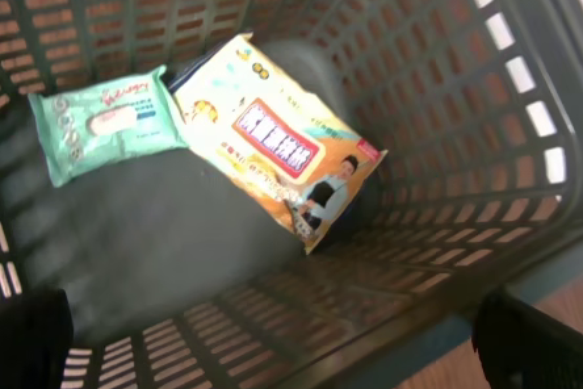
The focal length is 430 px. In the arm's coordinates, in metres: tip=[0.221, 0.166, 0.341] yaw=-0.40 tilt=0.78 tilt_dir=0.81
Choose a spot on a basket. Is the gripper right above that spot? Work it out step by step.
Basket: at (418, 17)
Where the gripper would land: (152, 284)
Offset right in the image ≈ 0.193 m
Offset up in the image ≈ 0.225 m
Image right, in the arm's axes = (cos(yaw), sin(yaw)) = (cos(-0.40), sin(-0.40)) = (0.921, -0.389)
Image up, in the arm's axes = (-sin(yaw), cos(yaw)) = (0.389, 0.921)
Move = offset right × image right + offset up × image up = 0.193 × (0.921, -0.389) + 0.225 × (0.389, 0.921) = (0.265, 0.132) m
Goal = tip + move = (0.221, 0.166) + (0.265, 0.132) = (0.486, 0.298) m
Distance to move = √(0.265² + 0.132²) = 0.296 m
Lined up (within 0.02 m)? 0.296 ≥ 0.02, so no
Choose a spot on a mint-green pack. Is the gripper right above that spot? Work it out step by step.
Mint-green pack: at (108, 122)
Where the gripper would land: (152, 284)
Offset right in the image ≈ -0.051 m
Offset up in the image ≈ 0.139 m
Image right, in the arm's axes = (cos(yaw), sin(yaw)) = (cos(-0.40), sin(-0.40)) = (0.921, -0.389)
Image up, in the arm's axes = (-sin(yaw), cos(yaw)) = (0.389, 0.921)
Move = offset right × image right + offset up × image up = -0.051 × (0.921, -0.389) + 0.139 × (0.389, 0.921) = (0.007, 0.148) m
Goal = tip + move = (0.221, 0.166) + (0.007, 0.148) = (0.228, 0.314) m
Distance to move = √(0.007² + 0.148²) = 0.148 m
Lined up (within 0.02 m)? 0.148 ≥ 0.02, so no
